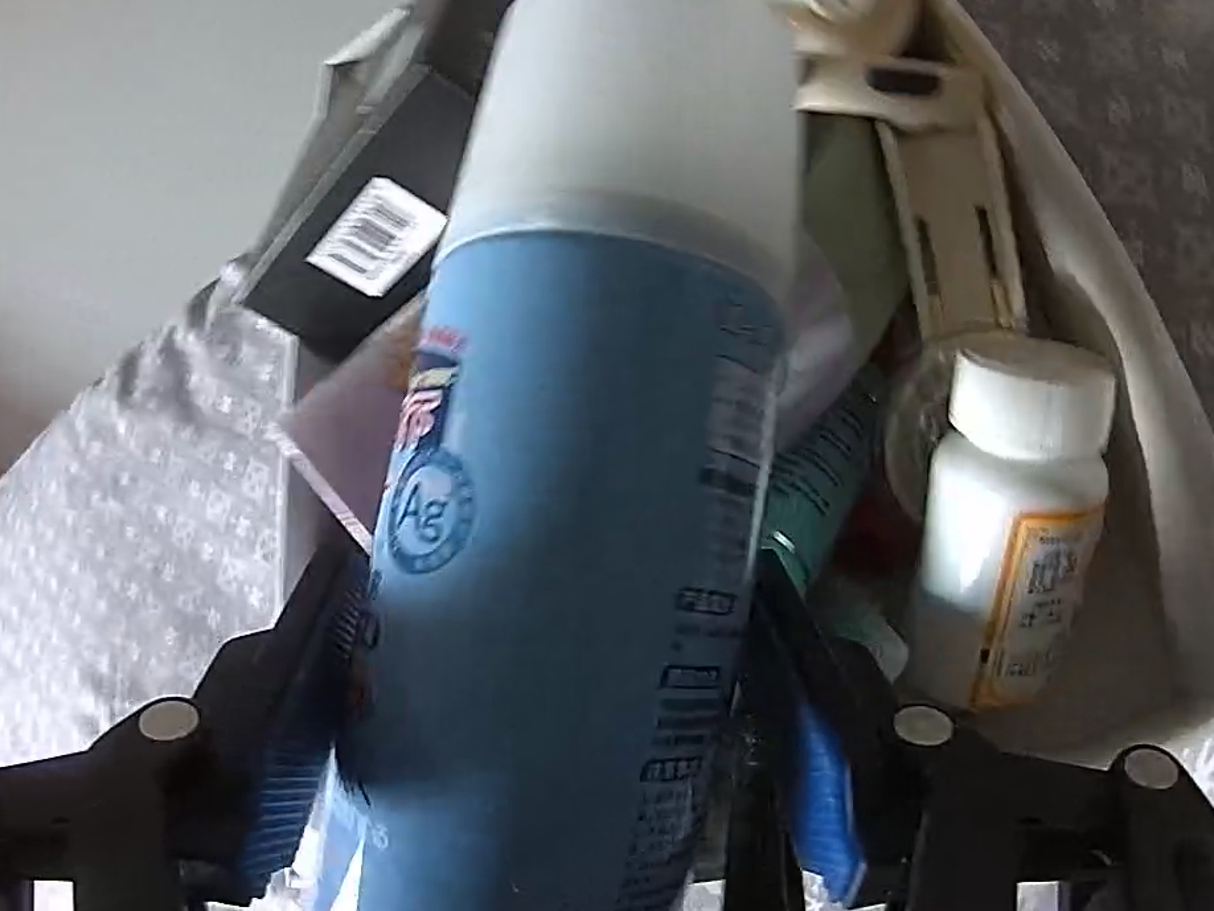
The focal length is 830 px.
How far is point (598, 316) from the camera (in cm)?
9.7
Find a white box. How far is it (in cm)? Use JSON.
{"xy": [1171, 655], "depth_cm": 14.7}
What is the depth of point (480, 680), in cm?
8.8
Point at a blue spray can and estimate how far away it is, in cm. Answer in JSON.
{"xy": [583, 446], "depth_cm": 9.4}
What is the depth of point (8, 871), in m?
0.058
